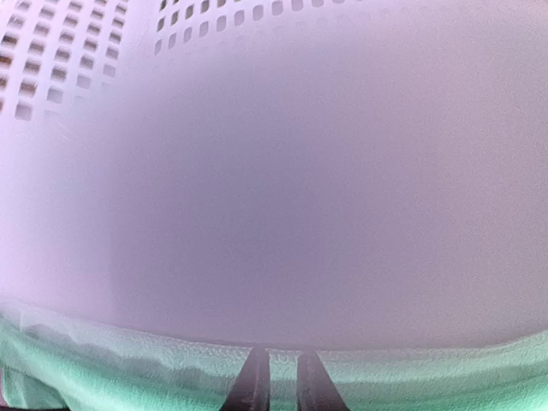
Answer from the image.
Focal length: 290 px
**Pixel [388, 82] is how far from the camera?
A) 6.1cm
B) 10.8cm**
B)

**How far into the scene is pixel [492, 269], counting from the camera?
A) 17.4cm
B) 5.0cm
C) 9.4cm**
C)

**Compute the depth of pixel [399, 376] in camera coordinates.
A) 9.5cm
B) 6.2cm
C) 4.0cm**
A)

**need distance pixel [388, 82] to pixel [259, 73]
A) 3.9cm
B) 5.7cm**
B)

